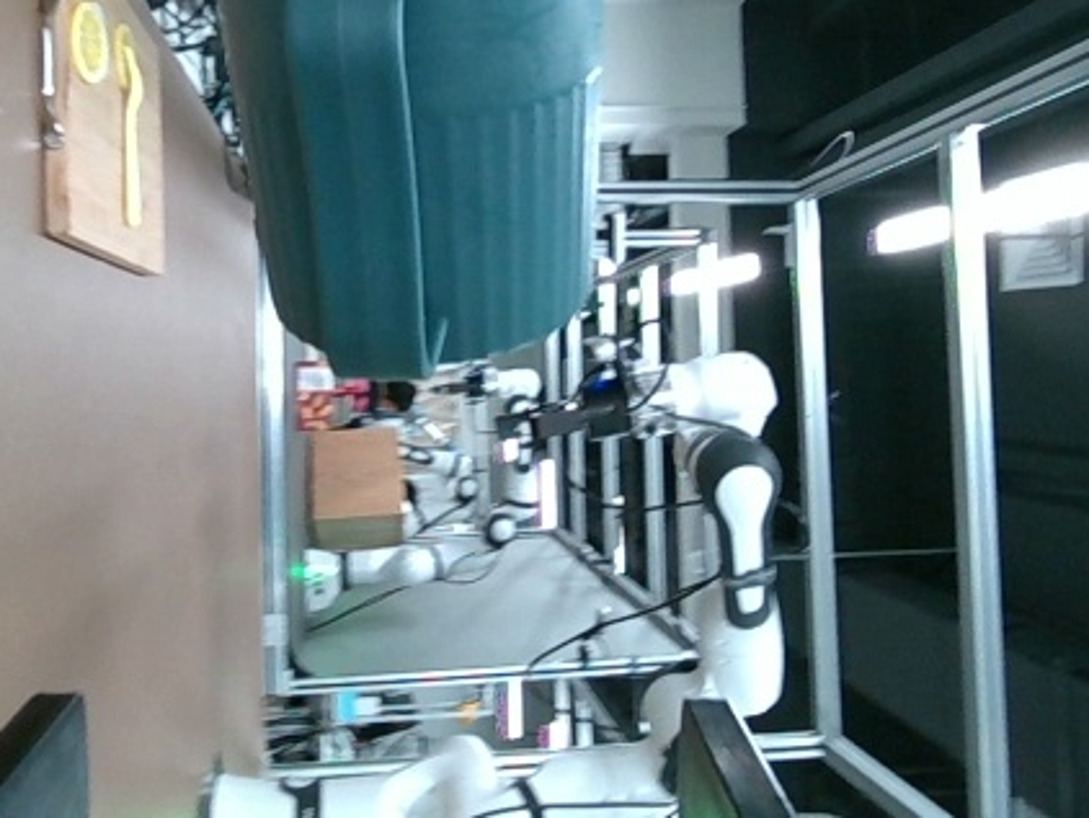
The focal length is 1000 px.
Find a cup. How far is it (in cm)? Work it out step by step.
Position in the image: (432, 94)
Edge pixels: (240, 120), (593, 106)
Span in pixels = √((593 - 240)² + (120 - 106)²) = 353 px
True span ≈ 7.0 cm
Depth = focal length · true span / span in pixels = 1000 · 7.0 / 353 = 19.8 cm
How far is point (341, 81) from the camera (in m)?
0.177
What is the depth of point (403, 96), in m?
0.179
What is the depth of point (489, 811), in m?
1.297
